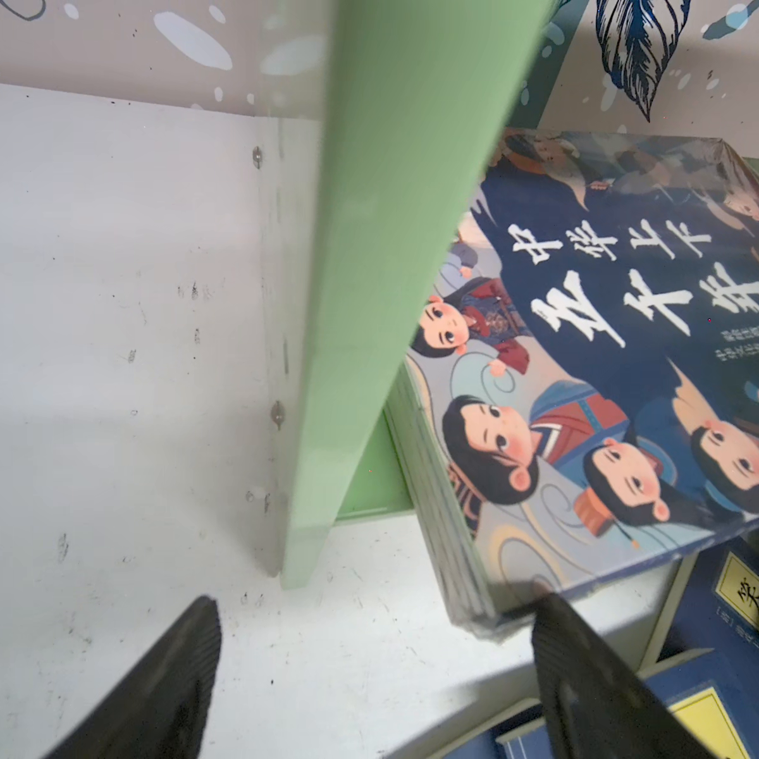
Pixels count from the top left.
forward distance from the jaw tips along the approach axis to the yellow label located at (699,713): 5.1 cm
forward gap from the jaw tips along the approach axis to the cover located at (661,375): 6.1 cm
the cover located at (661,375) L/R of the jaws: Right
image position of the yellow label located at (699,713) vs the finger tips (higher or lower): Lower
